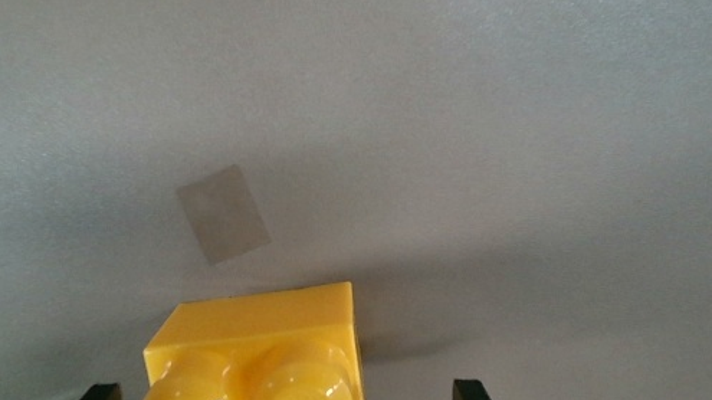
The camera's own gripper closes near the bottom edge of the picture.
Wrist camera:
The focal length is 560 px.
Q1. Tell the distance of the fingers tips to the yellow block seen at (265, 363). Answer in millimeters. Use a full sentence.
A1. The distance from the fingertips to the yellow block seen at (265, 363) is 13 millimeters.

